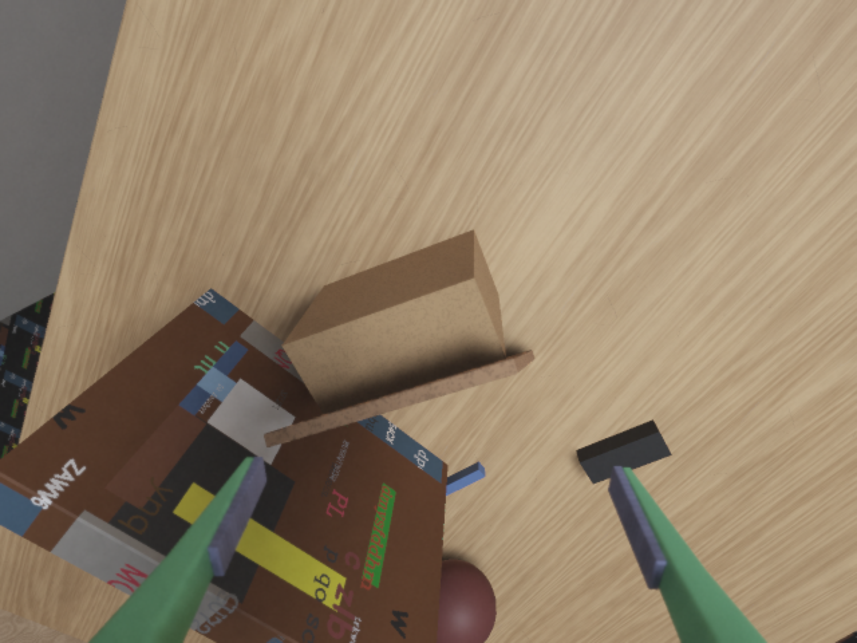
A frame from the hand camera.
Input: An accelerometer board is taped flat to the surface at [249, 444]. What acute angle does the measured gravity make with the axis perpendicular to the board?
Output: 90 degrees.
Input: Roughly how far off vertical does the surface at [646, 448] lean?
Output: 90 degrees.
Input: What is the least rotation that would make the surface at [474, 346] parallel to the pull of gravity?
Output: 90 degrees.
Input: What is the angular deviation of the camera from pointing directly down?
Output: 27 degrees.
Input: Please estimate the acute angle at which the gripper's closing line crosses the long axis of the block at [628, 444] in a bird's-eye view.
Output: 33 degrees.
